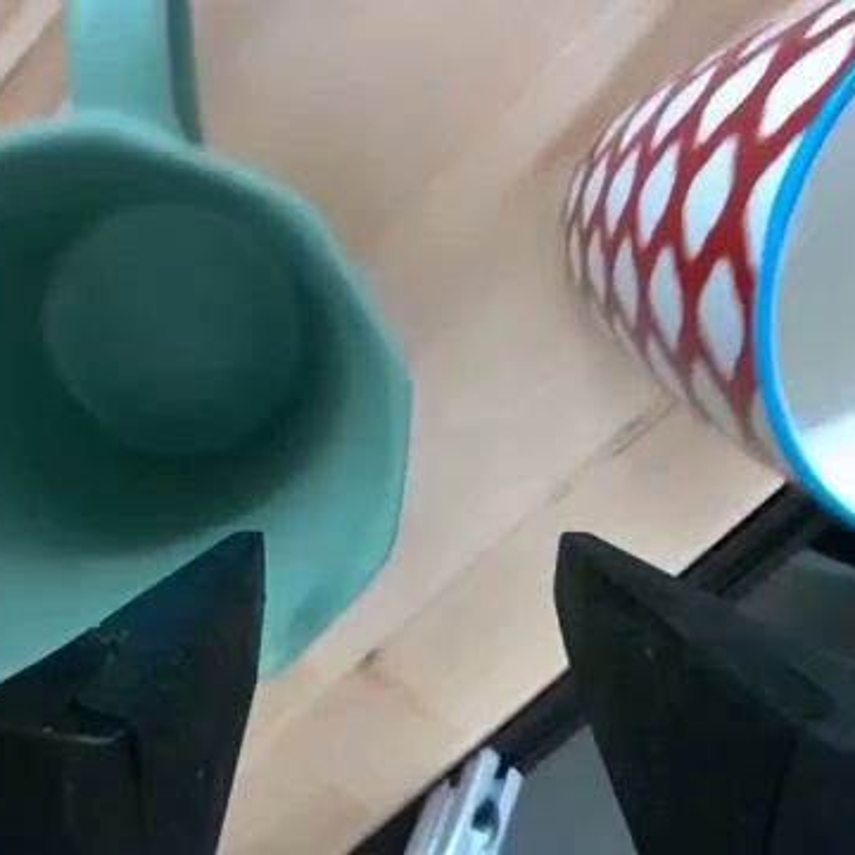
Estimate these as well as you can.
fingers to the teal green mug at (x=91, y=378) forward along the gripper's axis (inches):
4
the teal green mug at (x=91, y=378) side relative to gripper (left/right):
left
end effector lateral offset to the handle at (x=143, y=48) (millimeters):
left: 38
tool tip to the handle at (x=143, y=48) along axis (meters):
0.02
